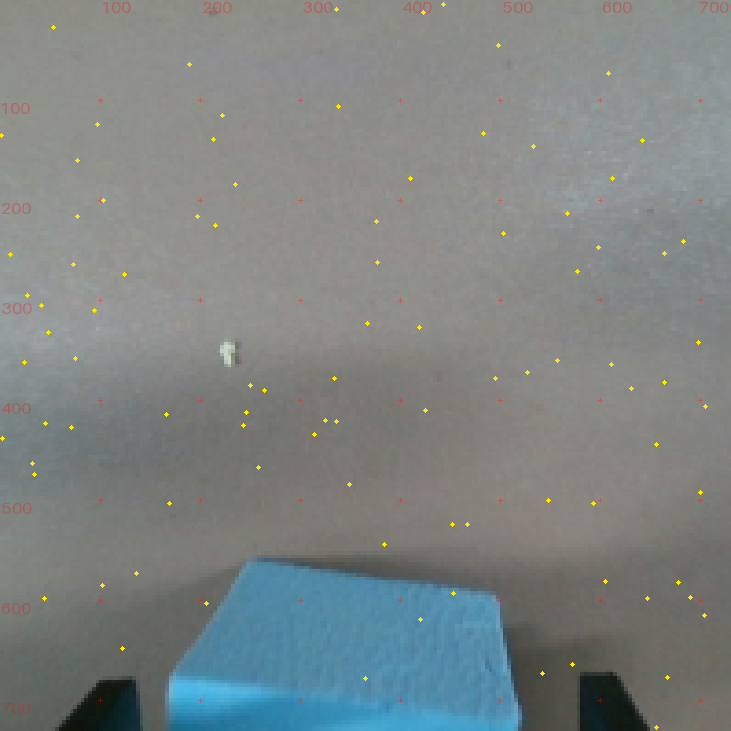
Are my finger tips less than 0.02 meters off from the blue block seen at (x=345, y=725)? no
